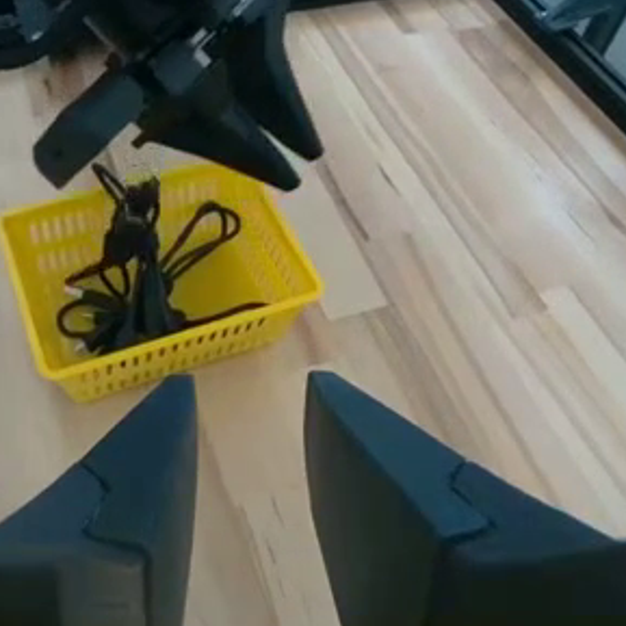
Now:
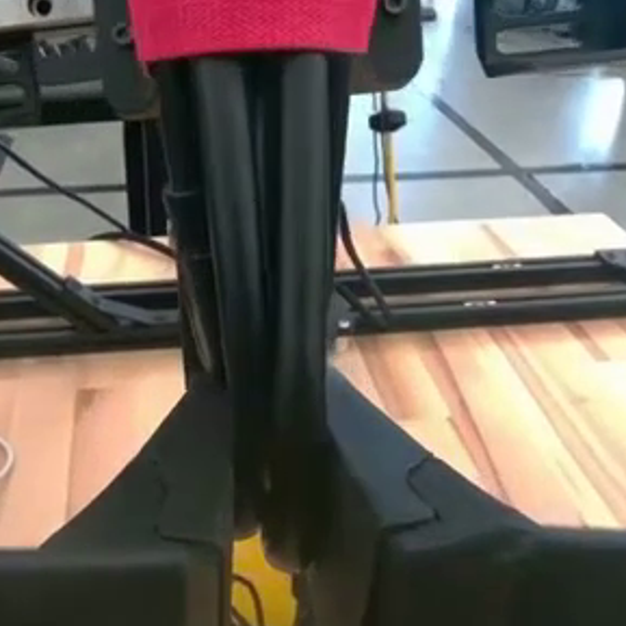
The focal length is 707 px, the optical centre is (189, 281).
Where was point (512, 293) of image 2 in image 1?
out of view
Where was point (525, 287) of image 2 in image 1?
out of view
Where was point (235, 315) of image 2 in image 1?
moved
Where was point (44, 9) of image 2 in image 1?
moved
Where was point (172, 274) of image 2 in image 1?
out of view
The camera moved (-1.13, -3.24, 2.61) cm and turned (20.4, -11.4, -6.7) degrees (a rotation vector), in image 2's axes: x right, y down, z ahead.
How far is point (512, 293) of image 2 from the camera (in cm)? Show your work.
Same point in image 1: out of view, so can't triangulate
Estimated depth ~ 62.8 cm
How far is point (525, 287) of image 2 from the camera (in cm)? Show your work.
Same point in image 1: out of view, so can't triangulate
Estimated depth ~ 63.7 cm
